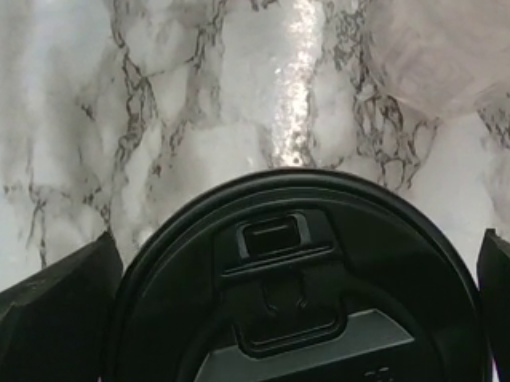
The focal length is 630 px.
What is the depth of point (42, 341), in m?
0.109
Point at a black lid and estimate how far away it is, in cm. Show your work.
Location: (294, 381)
Edge pixels: (104, 363), (490, 363)
Size in the image = 490 − 104 = 386 px
Physical size ≈ 8.3 cm
Distance = focal length × physical size ÷ size in the image = 630 × 8.3 ÷ 386 = 13.5 cm
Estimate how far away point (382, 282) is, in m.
0.135
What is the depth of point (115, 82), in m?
0.254
